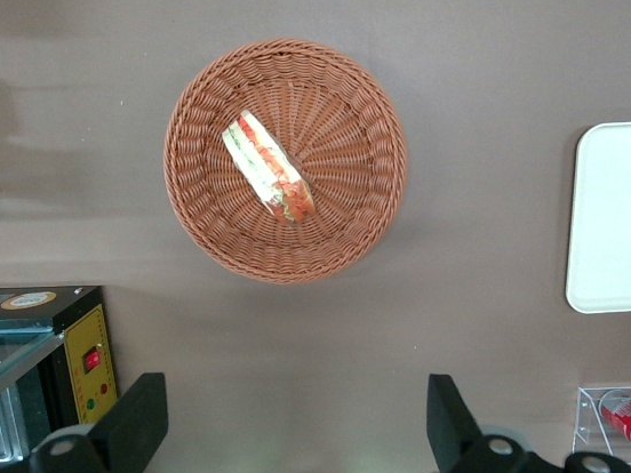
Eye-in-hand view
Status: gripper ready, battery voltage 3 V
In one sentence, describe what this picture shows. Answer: A view from above a grey surface shows various objects, including a wrapped sandwich in a round wicker basket, a white tray at the right edge, a black and yellow machine at the left and dark gripper fingers at the bottom.
If I'm looking through this camera, how far away is the point at (285, 26)? Answer: The camera is 55.4 cm from the point at (285, 26).
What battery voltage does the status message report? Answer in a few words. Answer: 3 V
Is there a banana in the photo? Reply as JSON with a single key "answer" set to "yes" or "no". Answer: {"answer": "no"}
Find the distance between the basket at (206, 223) and the camera. Answer: 57.6 cm.
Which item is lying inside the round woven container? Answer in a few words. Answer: A wrapped sandwich
